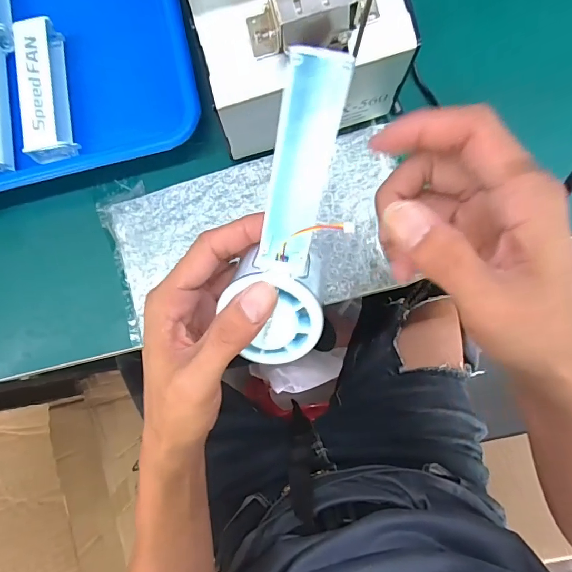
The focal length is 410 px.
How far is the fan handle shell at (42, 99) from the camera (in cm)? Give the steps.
Endpoints: (31, 18), (52, 162)
Physical size ≈ 11.4 cm
Size in the image = sqrt((52 - 31)^2 + (162 - 18)^2) = 146 px
Depth = focal length * physical size / size in the image = 410 * 11.4 / 146 = 32.0 cm
